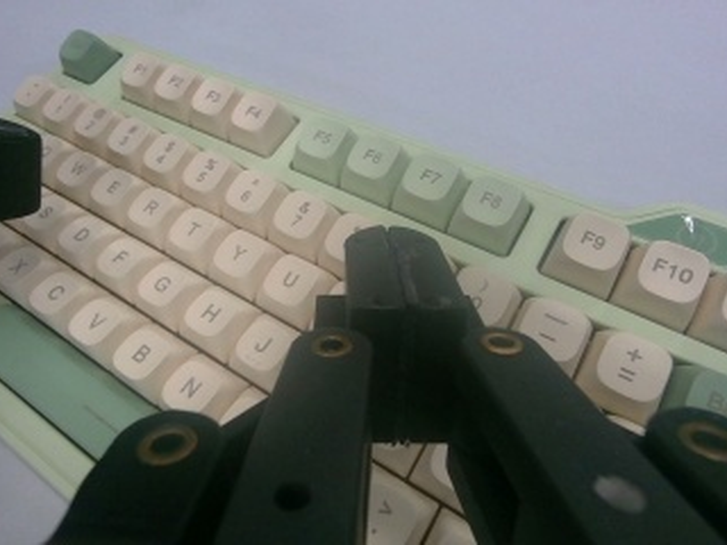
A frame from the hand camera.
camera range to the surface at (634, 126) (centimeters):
20.0
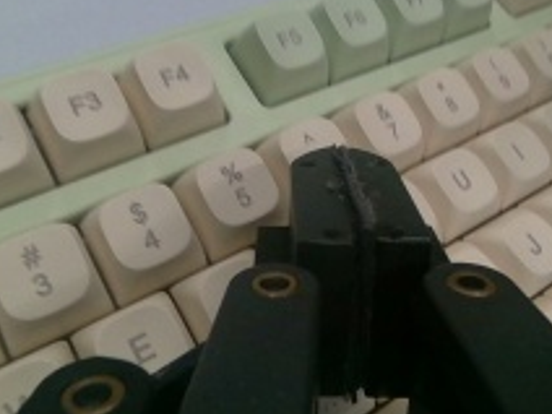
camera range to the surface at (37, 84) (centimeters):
10.7
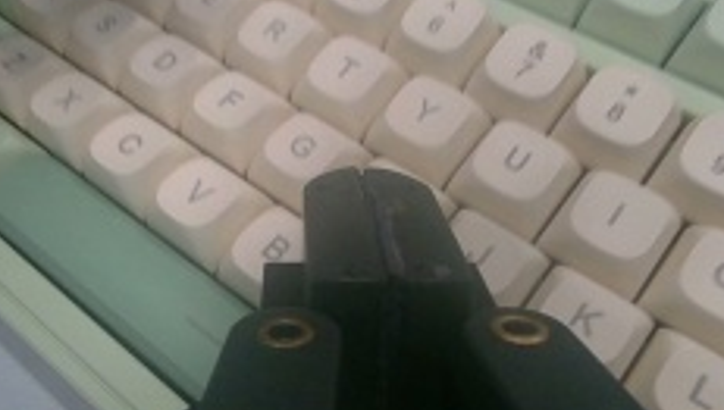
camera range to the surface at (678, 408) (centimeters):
9.9
